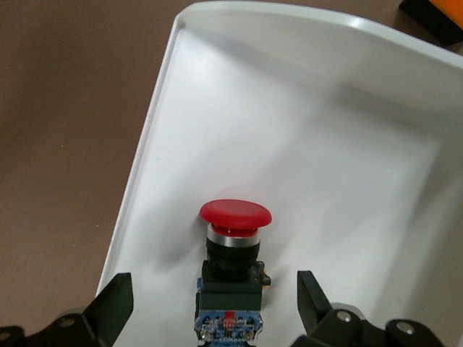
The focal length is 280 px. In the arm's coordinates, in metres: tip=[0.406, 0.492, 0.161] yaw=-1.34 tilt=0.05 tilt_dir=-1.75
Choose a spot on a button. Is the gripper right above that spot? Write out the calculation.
Button: at (233, 272)
Where the gripper would land: (214, 276)
Gap right in the image ≈ 0.010 m
Gap up in the image ≈ 0.012 m
Image right, in the arm's axes = (cos(yaw), sin(yaw)) = (cos(-1.34), sin(-1.34)) = (0.229, -0.973)
Image up, in the arm's axes = (-sin(yaw), cos(yaw)) = (0.973, 0.229)
Move = gap right * image right + gap up * image up = 0.010 * (0.229, -0.973) + 0.012 * (0.973, 0.229) = (0.014, -0.007) m
New position = tip + move = (0.406, 0.492) + (0.014, -0.007) = (0.420, 0.485) m
Length of the move = sqrt(0.014^2 + (-0.007)^2) = 0.016 m
Lined up (within 0.02 m)? 0.016 < 0.02, so yes
